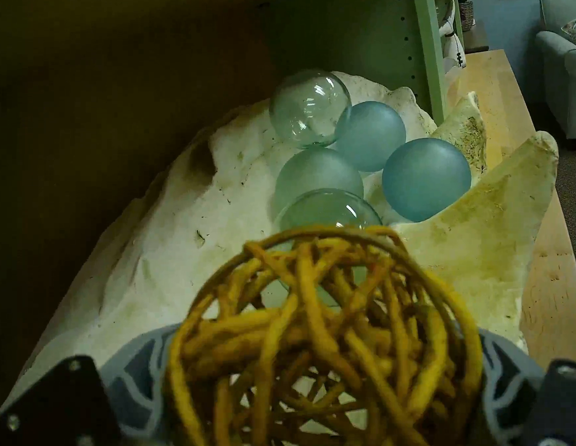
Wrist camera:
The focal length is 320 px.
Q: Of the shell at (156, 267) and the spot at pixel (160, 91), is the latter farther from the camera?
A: yes
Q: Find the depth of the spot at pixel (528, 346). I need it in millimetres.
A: Around 243 mm.
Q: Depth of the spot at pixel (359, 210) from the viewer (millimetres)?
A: About 266 mm from the camera.
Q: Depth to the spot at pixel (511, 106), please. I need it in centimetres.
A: It's roughly 65.0 cm from the lens.
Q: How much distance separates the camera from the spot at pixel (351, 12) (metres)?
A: Maybe 0.489 m.
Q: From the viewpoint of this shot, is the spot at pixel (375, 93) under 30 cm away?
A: no
